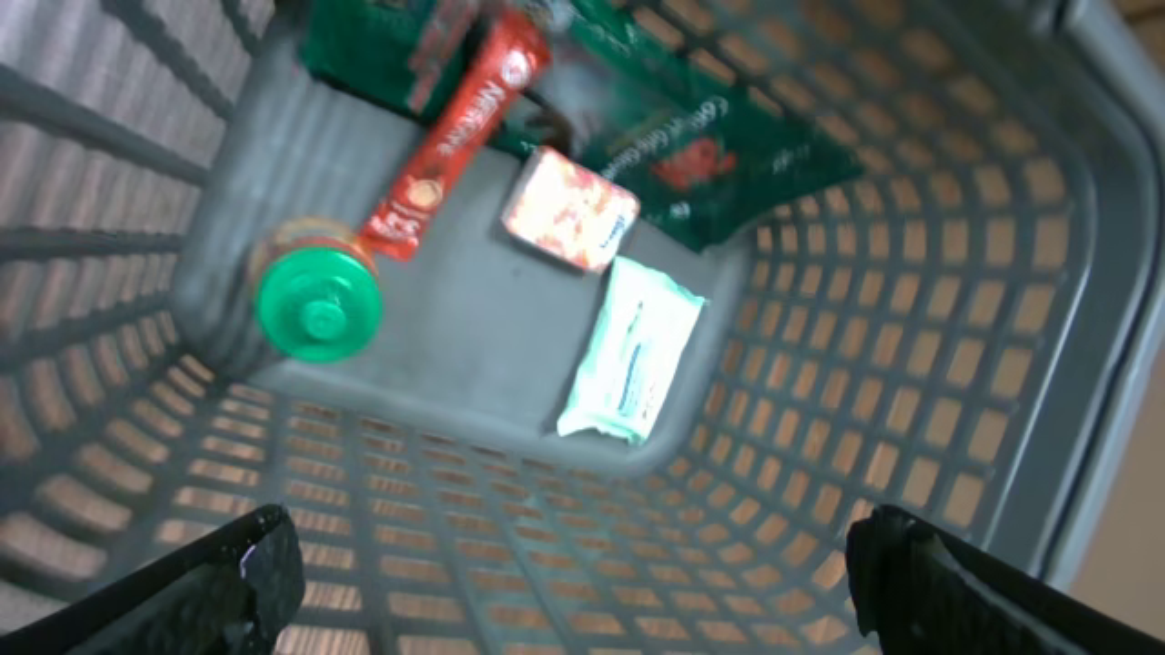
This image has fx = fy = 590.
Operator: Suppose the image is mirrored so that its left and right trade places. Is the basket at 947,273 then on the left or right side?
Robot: left
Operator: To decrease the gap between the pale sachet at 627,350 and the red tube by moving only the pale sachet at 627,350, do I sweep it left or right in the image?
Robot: left
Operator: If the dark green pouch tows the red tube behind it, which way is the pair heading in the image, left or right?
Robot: right
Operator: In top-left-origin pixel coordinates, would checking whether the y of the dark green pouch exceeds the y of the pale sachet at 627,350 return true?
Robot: no
